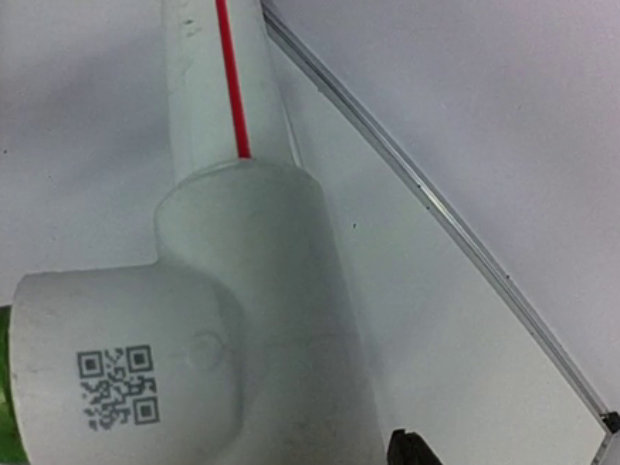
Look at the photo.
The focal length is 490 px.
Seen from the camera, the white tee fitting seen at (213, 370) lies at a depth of 2.6 inches.
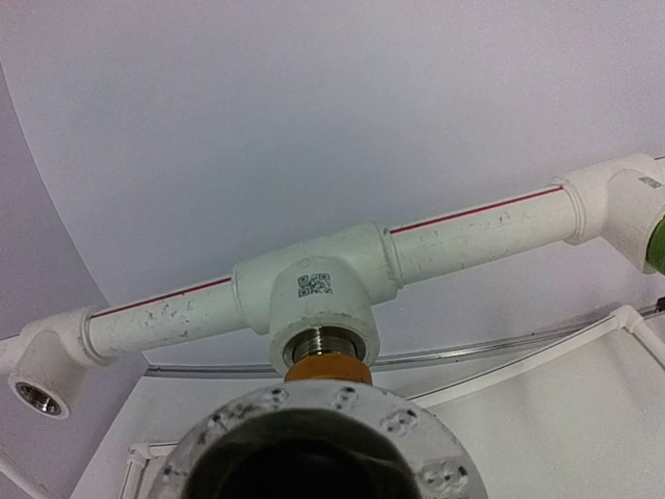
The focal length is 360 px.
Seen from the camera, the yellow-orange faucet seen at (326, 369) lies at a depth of 3.8 inches.
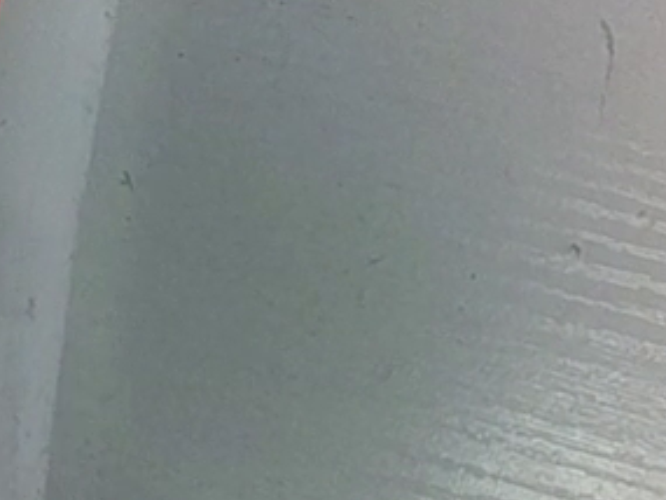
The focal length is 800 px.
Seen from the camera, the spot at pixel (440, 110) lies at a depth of 4.5 inches.
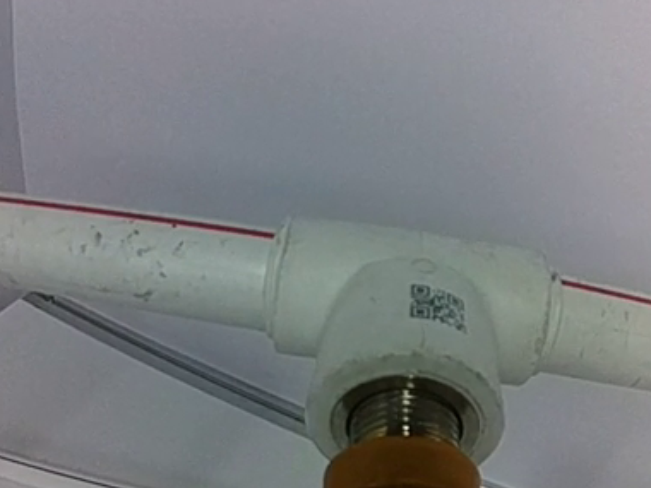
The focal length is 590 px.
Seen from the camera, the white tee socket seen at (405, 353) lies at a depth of 4.0 inches.
